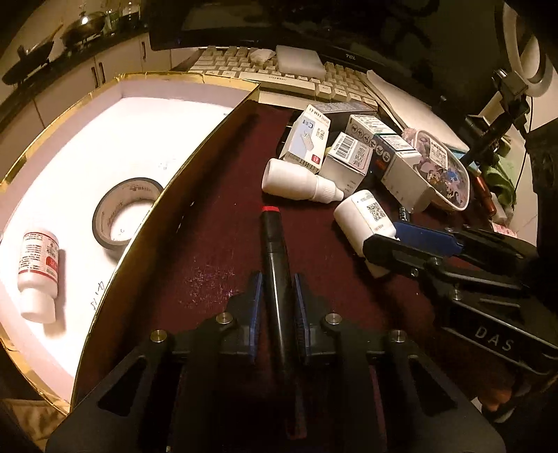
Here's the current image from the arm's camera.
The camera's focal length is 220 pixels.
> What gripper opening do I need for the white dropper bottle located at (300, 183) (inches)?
about 0.9 inches
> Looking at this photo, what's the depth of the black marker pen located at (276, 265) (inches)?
about 4.8 inches
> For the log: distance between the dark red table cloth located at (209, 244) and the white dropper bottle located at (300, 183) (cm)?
about 7.4 centimetres
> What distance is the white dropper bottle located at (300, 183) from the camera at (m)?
about 0.148 metres
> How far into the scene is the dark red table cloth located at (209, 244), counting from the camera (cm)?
about 13.5 centimetres
